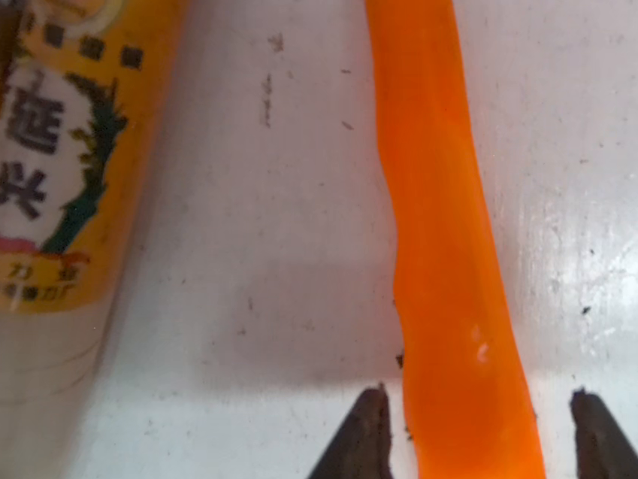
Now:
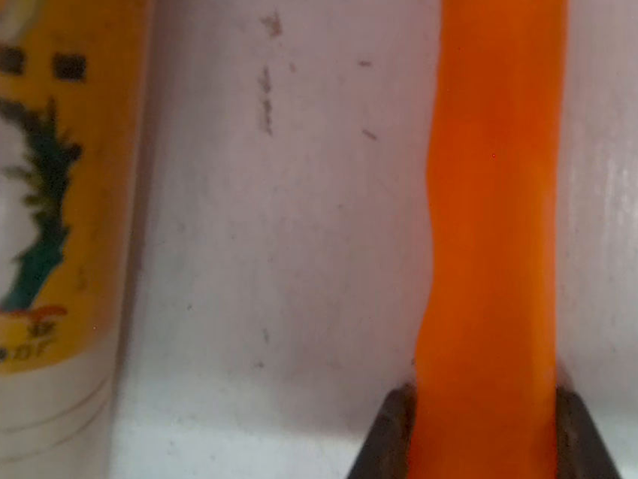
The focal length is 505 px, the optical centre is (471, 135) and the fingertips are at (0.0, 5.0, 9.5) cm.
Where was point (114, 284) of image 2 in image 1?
[117, 256]
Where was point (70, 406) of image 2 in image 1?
[73, 355]
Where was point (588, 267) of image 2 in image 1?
[510, 225]
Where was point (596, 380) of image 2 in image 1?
[522, 319]
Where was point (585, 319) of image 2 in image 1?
[511, 268]
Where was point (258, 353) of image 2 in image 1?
[242, 321]
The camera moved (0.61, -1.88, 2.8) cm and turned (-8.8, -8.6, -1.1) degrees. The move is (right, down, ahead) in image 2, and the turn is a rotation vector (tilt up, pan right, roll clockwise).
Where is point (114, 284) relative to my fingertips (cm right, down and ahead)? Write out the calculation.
Match in image 1: (117, 256)
Lens distortion: small
With the camera's turn undone = (117, 256) rotated by (8.8, 8.6, 1.1) degrees = (225, 164)
Shift in y = 164 - 284 = -120 px
Pixels from centre = 164 - 135 = 29 px
Depth = (focal length × move down - pixels from centre × move ahead) / shift = (505 × (-1.88) - 29 × 2.8) / (-120) = (-949.4 - 81.2) / (-120) = -1030.6 / (-120) = 8.6 cm
Right of the camera = (x - centre x) × depth / focal length = (114 - 471) × 8.6 / 505 = -6.1 cm
Down from the camera = (y - centre y) × depth / focal length = (284 - 135) × 8.6 / 505 = 2.5 cm
From the fingertips = (right, down, depth) - fingertips = (-6.1, 2.5, 8.6) - (0.0, 5.0, 9.5) = (-6.1, -2.5, -0.9) cm
Between the fingers? no
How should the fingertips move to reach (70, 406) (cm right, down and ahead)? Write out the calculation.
Match in image 1: (73, 355)
Lens distortion: small
With the camera's turn undone = (73, 355) rotated by (8.8, 8.6, 1.1) degrees = (196, 246)
Shift in y = 246 - 406 = -160 px
Pixels from centre = 246 - 135 = 111 px
Depth = (focal length × move down - pixels from centre × move ahead) / shift = (505 × (-1.88) - 111 × 2.8) / (-160) = (-949.4 - 310.8) / (-160) = -1260.2 / (-160) = 7.9 cm
Right of the camera ≈ -6.3 cm
Down from the camera ≈ 4.0 cm
From the fingertips = (right, down, depth) - fingertips = (-6.3, 4.0, 7.9) - (0.0, 5.0, 9.5) = (-6.3, -1.0, -1.6) cm
Between the fingers? no
